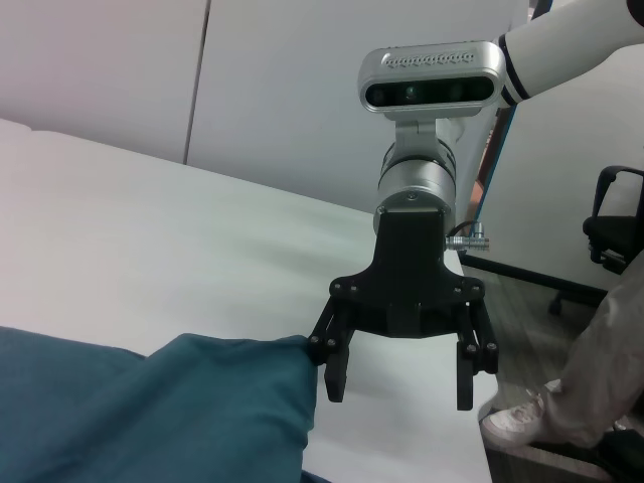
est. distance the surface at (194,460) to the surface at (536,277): 234.6 cm.
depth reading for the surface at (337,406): 40.4 cm.
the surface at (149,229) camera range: 61.1 cm.
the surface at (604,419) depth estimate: 135.7 cm.
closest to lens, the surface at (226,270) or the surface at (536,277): The surface at (226,270).
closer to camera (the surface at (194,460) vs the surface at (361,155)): The surface at (194,460).
